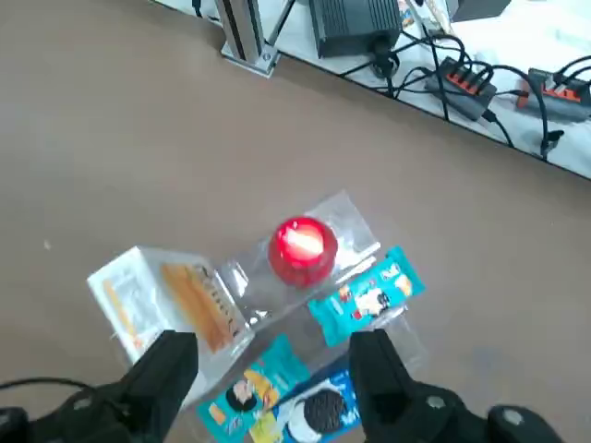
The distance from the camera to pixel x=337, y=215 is 375 mm.
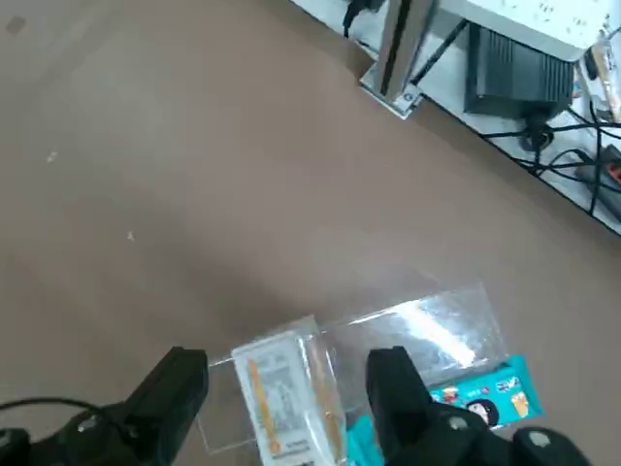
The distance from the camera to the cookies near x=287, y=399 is 190 mm.
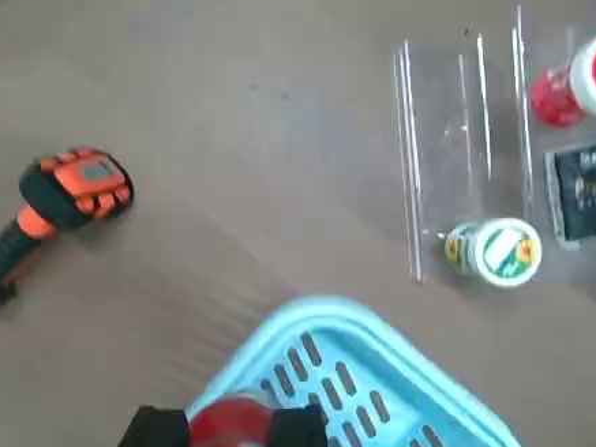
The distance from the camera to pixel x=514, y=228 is 434 mm.
